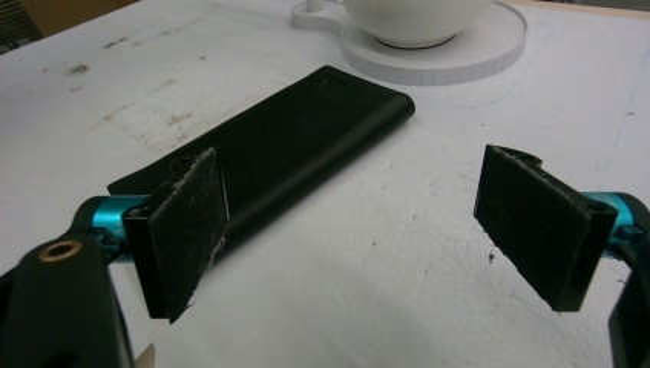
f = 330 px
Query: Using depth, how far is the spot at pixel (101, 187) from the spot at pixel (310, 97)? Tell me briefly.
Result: ~16.3 cm
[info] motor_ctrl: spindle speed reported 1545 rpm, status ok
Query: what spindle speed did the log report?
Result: the log reported 1545 rpm.
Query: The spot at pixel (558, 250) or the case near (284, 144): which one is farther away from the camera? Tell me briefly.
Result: Looks like the case near (284, 144).
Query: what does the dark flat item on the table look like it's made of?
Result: it looks like leather or a leather-like material.
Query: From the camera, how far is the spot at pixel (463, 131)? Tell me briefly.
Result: Roughly 22.6 cm from the viewpoint.
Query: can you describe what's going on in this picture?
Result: two black gripper pads with teal fittings are held open above a whitish, slightly marked table. a dark, flat wallet-like item lies at an angle near the left pad. behind it, a white cup or bowl sits on a round pale base.
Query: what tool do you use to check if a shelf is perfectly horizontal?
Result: a spirit level
